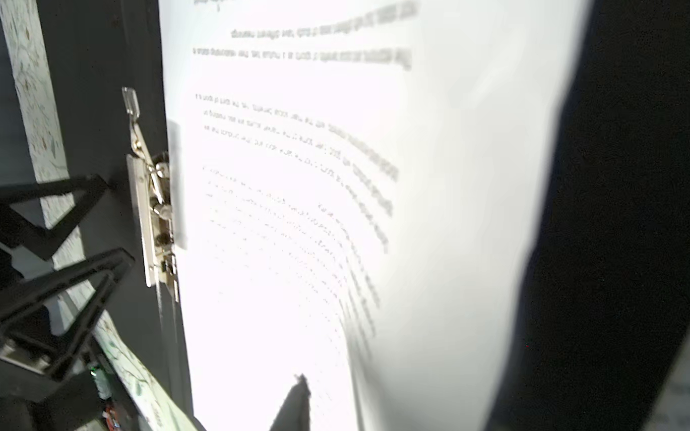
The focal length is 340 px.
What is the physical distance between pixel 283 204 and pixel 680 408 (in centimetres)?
11.6

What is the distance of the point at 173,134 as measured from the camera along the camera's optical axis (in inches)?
7.09

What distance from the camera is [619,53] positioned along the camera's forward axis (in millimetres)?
61

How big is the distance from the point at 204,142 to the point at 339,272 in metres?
0.092

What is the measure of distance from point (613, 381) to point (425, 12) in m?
0.087

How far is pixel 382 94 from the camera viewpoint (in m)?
0.086

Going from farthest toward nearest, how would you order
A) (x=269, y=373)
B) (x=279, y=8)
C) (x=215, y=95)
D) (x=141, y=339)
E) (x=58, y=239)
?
(x=141, y=339) > (x=58, y=239) > (x=269, y=373) > (x=215, y=95) > (x=279, y=8)

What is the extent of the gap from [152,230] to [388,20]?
167 mm

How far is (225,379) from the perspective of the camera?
0.679 ft

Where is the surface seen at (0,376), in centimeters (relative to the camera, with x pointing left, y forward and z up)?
(18.5, 18.4, -8.1)

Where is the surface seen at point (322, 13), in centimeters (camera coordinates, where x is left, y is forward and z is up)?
(0.6, 9.6, 5.4)

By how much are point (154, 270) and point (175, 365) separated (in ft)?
0.367

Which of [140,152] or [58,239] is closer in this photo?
[140,152]

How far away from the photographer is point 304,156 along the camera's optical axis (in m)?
0.113

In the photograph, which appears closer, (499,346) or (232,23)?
(499,346)

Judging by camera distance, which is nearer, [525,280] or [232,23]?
[525,280]

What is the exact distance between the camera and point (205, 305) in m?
0.202

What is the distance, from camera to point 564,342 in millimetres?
78

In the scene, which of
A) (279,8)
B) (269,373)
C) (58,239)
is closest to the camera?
(279,8)

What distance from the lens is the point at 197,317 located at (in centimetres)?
21.4

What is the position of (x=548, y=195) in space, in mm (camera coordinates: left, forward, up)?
(-44, 73, 4)

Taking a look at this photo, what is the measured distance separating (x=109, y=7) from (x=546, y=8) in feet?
0.788

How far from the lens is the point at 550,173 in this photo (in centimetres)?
7.2
